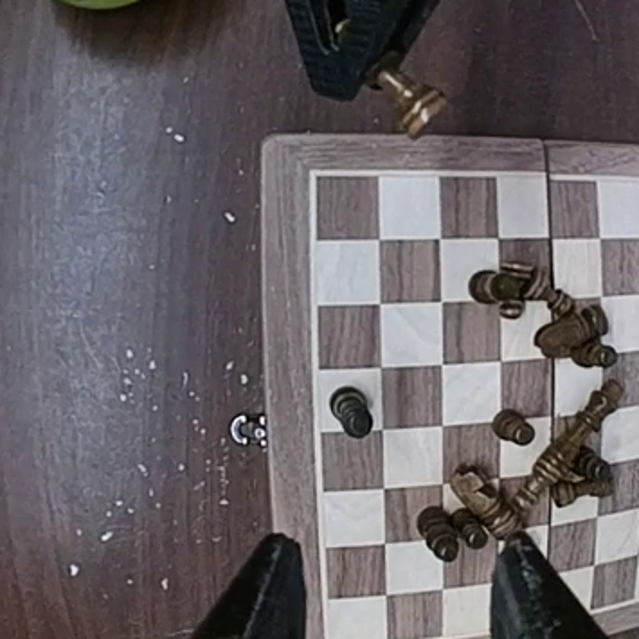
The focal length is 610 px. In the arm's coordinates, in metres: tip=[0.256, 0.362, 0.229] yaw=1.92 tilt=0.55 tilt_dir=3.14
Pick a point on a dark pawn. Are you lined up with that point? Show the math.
Dark pawn: at (348, 400)
Where the gripper would land: (312, 390)
Error right in the image ≈ 0.015 m
Error up in the image ≈ -0.003 m
Image right, in the arm's axes = (cos(yaw), sin(yaw)) = (cos(1.92), sin(1.92)) = (-0.342, 0.940)
Image up, in the arm's axes = (-sin(yaw), cos(yaw)) = (-0.940, -0.342)
Move = error right · image right + error up · image up = 0.015 · (-0.342, 0.940) + (-0.003) · (-0.940, -0.342) = (-0.002, 0.015) m
Target = tip + move = (0.256, 0.362) + (-0.002, 0.015) = (0.254, 0.377) m
Distance to move = √((-0.002)² + 0.015²) = 0.015 m
Lined up (within 0.02 m)? 0.015 < 0.02, so yes
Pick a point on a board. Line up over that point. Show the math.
Board: at (380, 227)
Where the gripper would land: (312, 390)
Error right in the image ≈ 0.033 m
Error up in the image ≈ 0.077 m
Image right, in the arm's axes = (cos(yaw), sin(yaw)) = (cos(1.92), sin(1.92)) = (-0.342, 0.940)
Image up, in the arm's axes = (-sin(yaw), cos(yaw)) = (-0.940, -0.342)
Move = error right · image right + error up · image up = 0.033 · (-0.342, 0.940) + 0.077 · (-0.940, -0.342) = (-0.084, 0.005) m
Target = tip + move = (0.256, 0.362) + (-0.084, 0.005) = (0.172, 0.367) m
Distance to move = √((-0.084)² + 0.005²) = 0.084 m
Lined up to begin with (within 0.02 m)? 0.084 ≥ 0.02, so no
